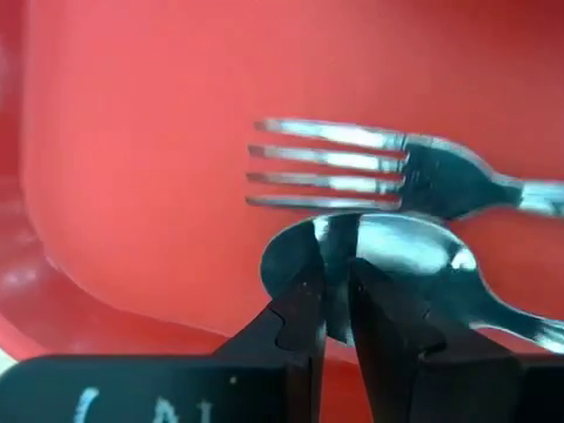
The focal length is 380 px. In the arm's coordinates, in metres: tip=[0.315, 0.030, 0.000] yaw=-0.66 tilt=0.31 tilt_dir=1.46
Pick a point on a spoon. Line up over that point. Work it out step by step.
Spoon: at (415, 250)
Going straight down, the gripper lands at: (340, 271)
Gap right in the picture ≈ 0.023 m
Gap up in the picture ≈ 0.008 m
Picture right, in the arm's axes = (cos(yaw), sin(yaw)) = (cos(-0.66), sin(-0.66)) = (0.790, -0.613)
Picture up, in the arm's axes = (-sin(yaw), cos(yaw)) = (0.613, 0.790)
Move = gap right * picture right + gap up * picture up = 0.023 * (0.790, -0.613) + 0.008 * (0.613, 0.790) = (0.023, -0.008) m
Goal = tip + move = (0.315, 0.030) + (0.023, -0.008) = (0.338, 0.022) m
Length of the move = sqrt(0.023^2 + (-0.008)^2) = 0.024 m
Lined up before moving (within 0.02 m)? 0.024 >= 0.02, so no
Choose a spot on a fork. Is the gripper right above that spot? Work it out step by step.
Fork: at (447, 186)
Going straight down, the gripper lands at: (340, 271)
Gap right in the picture ≈ 0.031 m
Gap up in the picture ≈ 0.028 m
Picture right, in the arm's axes = (cos(yaw), sin(yaw)) = (cos(-0.66), sin(-0.66)) = (0.790, -0.613)
Picture up, in the arm's axes = (-sin(yaw), cos(yaw)) = (0.613, 0.790)
Move = gap right * picture right + gap up * picture up = 0.031 * (0.790, -0.613) + 0.028 * (0.613, 0.790) = (0.042, 0.003) m
Goal = tip + move = (0.315, 0.030) + (0.042, 0.003) = (0.357, 0.033) m
Length of the move = sqrt(0.042^2 + 0.003^2) = 0.042 m
Lined up (within 0.02 m)? 0.042 >= 0.02, so no
